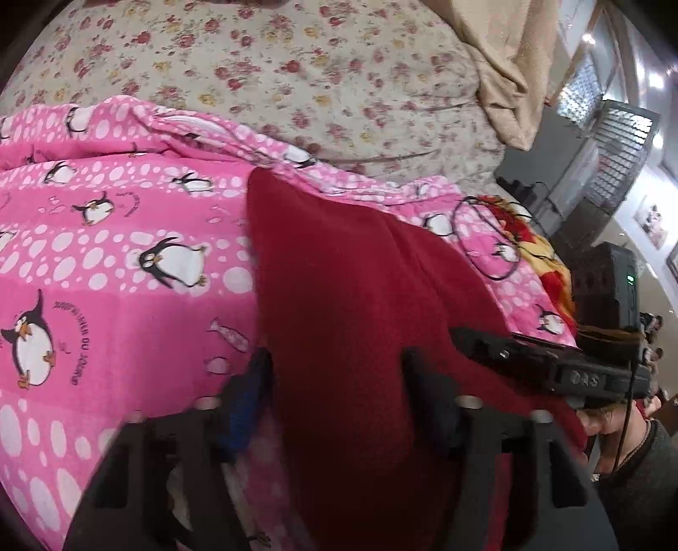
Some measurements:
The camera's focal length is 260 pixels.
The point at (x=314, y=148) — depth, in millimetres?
326 millimetres
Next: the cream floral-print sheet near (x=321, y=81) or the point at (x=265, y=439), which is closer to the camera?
The point at (x=265, y=439)
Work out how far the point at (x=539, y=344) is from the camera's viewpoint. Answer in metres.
0.175 metres
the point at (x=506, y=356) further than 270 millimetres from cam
Nope
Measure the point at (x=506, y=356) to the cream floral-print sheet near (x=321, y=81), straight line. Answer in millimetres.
428 millimetres
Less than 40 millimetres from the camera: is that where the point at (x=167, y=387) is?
Nope
